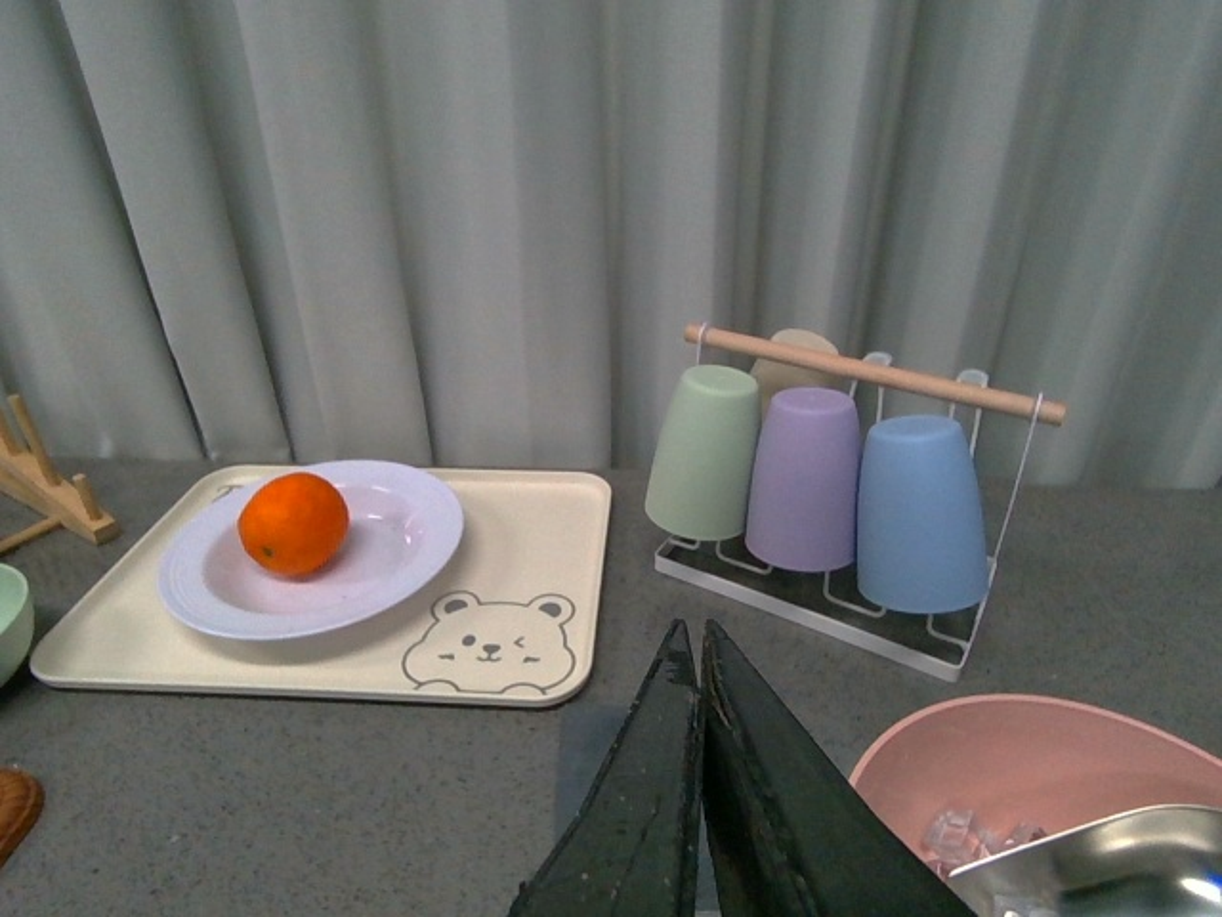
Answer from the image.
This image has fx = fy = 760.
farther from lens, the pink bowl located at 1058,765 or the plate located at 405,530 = The plate.
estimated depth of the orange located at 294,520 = 22 inches.
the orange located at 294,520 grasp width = 3 inches.
